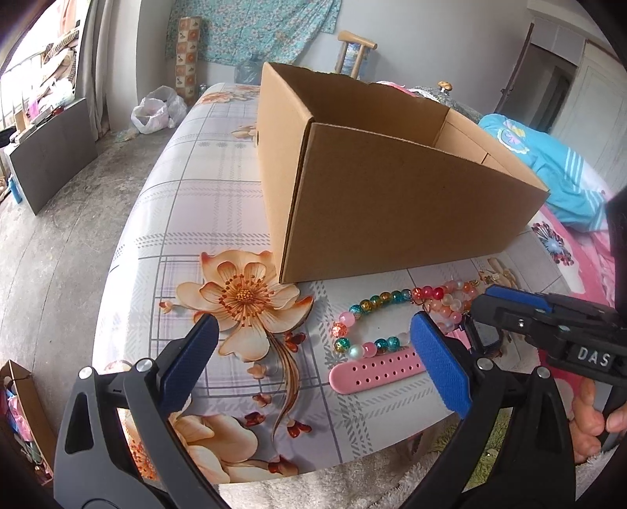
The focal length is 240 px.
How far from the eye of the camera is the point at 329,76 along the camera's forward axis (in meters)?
0.24

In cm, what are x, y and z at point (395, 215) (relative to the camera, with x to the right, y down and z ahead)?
(4.7, -2.0, 13.4)

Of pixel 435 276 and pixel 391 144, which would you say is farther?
pixel 435 276

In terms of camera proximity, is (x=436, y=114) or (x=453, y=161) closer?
(x=453, y=161)

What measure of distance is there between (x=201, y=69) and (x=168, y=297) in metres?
2.17

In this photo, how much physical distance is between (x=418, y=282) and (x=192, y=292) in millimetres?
178

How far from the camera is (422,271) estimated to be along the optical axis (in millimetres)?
203

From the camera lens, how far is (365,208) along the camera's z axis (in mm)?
124

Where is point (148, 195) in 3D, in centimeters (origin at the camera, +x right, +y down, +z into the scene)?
(-16.6, -5.3, 19.3)

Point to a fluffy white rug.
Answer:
(352, 486)

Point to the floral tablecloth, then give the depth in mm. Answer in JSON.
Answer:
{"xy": [220, 219], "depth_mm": 189}

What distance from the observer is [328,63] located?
1.62 meters

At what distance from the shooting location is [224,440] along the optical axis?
89 mm

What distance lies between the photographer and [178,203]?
189 millimetres

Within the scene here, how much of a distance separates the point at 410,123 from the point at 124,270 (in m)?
0.40

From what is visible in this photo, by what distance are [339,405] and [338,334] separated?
1.77 inches

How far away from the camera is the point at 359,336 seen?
0.15 metres

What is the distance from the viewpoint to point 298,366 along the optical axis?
131 millimetres

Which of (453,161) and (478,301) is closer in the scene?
(453,161)
